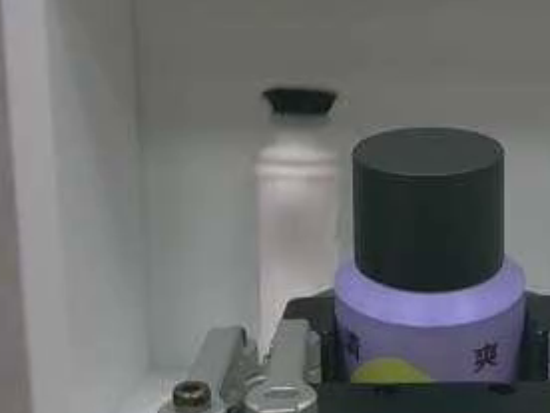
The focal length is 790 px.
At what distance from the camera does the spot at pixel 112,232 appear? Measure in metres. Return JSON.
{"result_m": 0.377}
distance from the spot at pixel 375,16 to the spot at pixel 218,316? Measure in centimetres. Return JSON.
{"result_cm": 17.0}
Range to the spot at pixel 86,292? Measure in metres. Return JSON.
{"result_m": 0.349}
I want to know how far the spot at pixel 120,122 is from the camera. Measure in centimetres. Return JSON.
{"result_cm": 38.1}
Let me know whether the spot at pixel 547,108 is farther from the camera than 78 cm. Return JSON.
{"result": false}
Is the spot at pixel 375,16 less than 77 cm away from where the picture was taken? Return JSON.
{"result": true}
